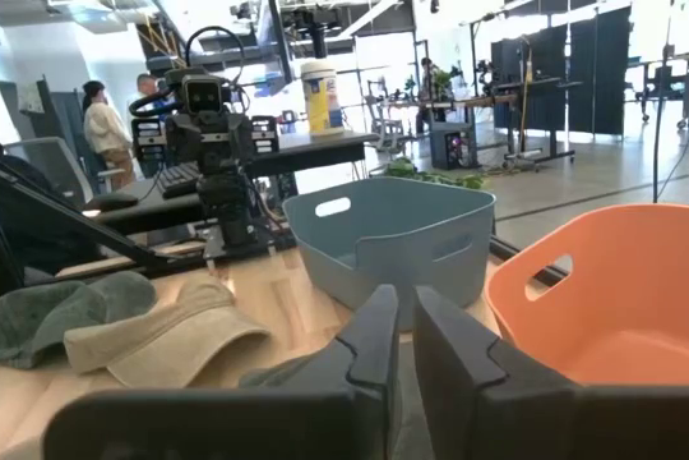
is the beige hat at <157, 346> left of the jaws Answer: Yes
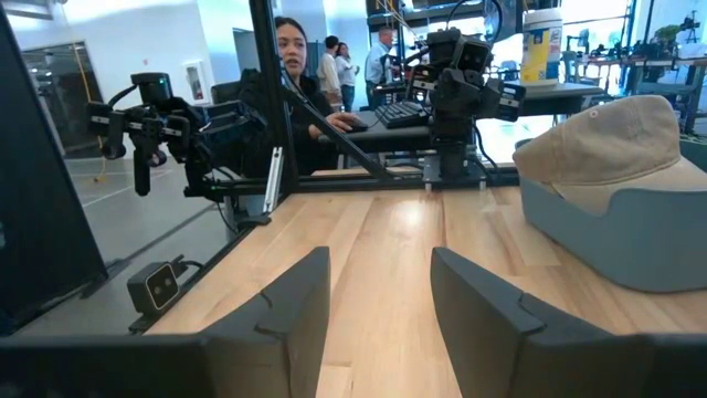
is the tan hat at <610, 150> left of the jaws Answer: No
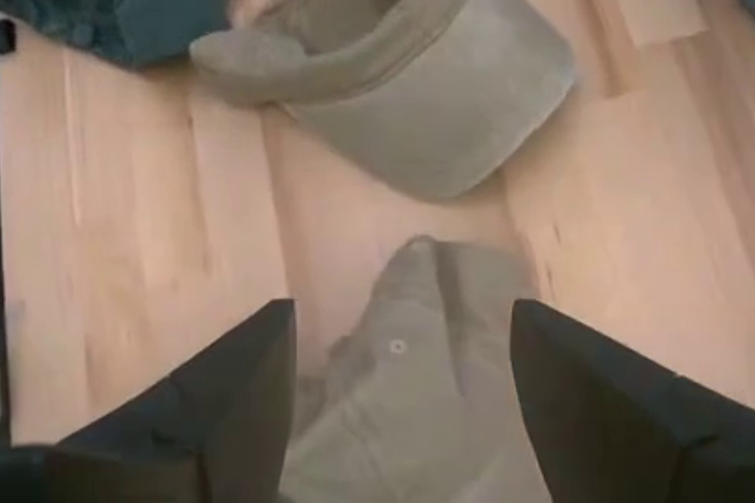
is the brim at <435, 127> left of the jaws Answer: No
